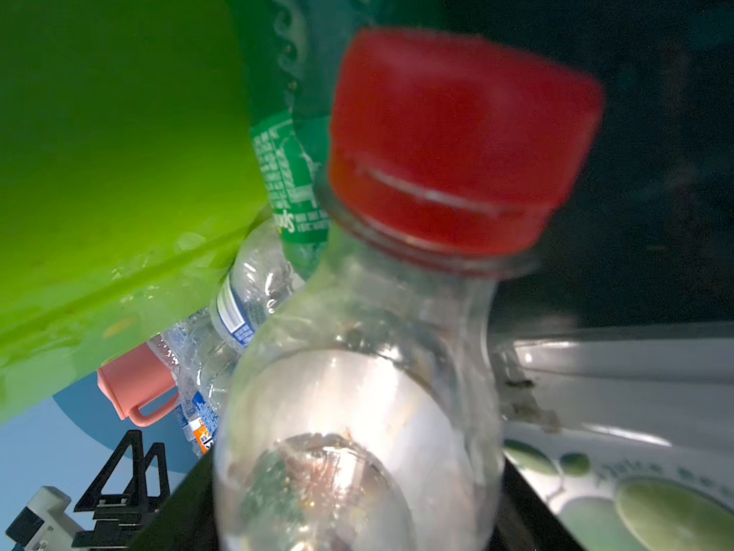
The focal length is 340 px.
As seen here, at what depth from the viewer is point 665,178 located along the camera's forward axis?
0.289ft

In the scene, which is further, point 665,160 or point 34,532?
point 34,532

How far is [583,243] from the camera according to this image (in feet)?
0.347

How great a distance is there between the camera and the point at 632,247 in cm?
9.8

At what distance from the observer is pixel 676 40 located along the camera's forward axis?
78 millimetres

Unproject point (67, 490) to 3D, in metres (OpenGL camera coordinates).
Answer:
(-0.550, -0.369, -0.608)

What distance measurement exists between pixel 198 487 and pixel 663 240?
0.401ft

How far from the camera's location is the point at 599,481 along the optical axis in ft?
0.286

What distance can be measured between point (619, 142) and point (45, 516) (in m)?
0.568

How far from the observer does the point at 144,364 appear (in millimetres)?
551

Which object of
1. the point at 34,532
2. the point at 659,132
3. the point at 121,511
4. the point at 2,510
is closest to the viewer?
the point at 121,511

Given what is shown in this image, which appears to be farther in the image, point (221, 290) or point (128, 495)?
point (221, 290)

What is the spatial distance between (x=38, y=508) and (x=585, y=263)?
21.79 inches

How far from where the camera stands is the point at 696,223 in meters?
0.088

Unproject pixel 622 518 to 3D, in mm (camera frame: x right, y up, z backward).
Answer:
(56, -51, -85)

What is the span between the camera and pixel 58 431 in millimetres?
603

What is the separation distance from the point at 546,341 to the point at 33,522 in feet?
1.747
